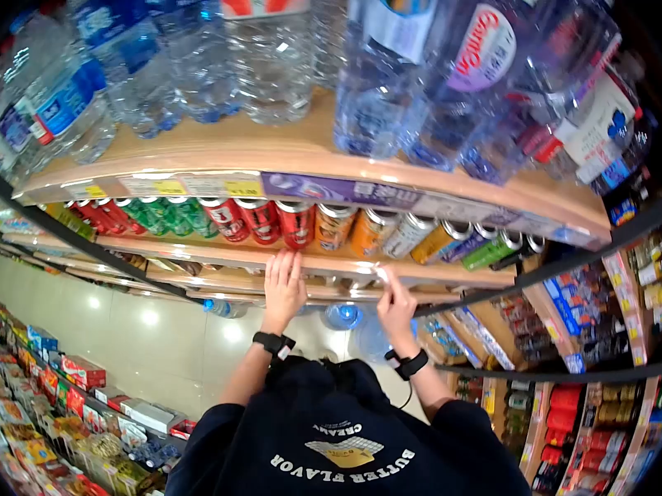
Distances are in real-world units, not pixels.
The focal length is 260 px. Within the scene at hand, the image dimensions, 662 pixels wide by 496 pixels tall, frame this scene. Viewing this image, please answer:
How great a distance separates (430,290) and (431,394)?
14.88 inches

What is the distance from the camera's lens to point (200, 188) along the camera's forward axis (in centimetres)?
18.8

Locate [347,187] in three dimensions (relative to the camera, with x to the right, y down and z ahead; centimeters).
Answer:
(1.3, -4.5, 18.8)

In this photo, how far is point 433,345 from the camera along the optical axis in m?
1.223

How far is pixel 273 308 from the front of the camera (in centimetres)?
43.6

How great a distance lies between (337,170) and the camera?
172 millimetres

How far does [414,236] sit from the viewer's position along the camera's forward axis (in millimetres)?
358

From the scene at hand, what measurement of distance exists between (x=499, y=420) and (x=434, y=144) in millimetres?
1184

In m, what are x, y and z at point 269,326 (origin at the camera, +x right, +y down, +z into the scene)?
(-0.110, 0.141, 0.437)

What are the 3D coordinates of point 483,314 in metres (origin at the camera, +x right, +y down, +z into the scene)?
(0.611, 0.262, 0.861)

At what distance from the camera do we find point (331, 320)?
115.2 cm

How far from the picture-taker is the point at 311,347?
1321 millimetres

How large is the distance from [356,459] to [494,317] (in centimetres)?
84.4

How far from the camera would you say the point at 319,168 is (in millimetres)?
171

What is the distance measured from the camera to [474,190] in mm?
188
